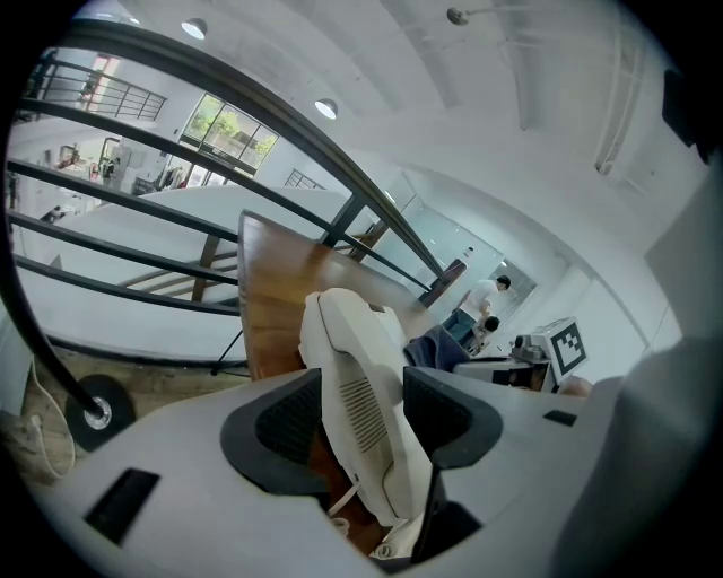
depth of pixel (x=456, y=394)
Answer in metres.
0.069 m
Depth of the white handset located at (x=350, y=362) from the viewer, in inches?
5.3 in
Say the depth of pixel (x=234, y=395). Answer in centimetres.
6.4 cm
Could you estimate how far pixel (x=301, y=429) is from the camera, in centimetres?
8.1 cm
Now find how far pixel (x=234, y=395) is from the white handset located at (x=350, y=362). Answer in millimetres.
89 mm
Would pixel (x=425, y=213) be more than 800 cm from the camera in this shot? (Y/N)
N
